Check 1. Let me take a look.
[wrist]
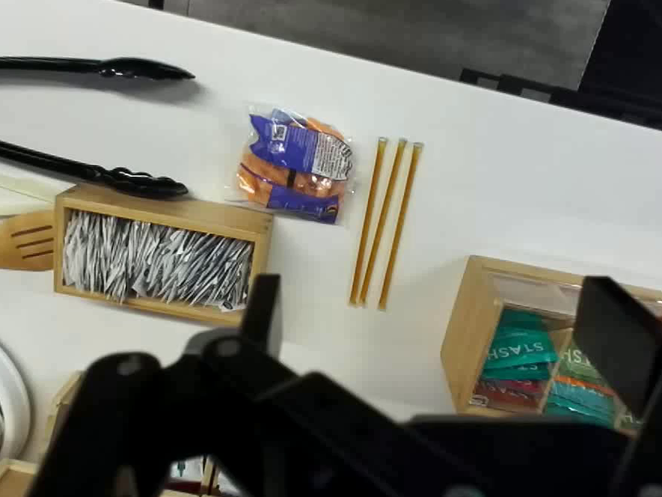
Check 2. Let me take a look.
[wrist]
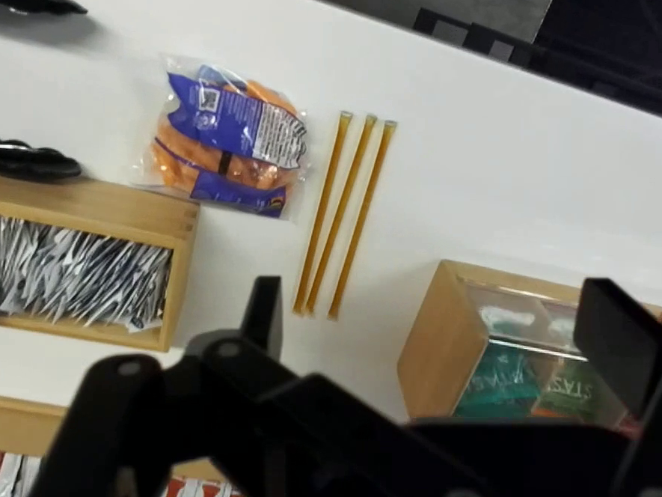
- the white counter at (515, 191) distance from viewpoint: 41 cm
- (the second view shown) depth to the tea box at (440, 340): 40 cm
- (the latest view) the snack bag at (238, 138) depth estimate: 34 cm
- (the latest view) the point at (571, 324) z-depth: 39 cm
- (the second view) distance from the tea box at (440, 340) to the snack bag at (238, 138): 20 cm
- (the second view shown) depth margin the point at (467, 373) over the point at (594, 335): 21 cm
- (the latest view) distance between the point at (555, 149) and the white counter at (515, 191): 4 cm
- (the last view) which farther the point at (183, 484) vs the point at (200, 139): the point at (183, 484)
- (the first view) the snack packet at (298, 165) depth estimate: 46 cm
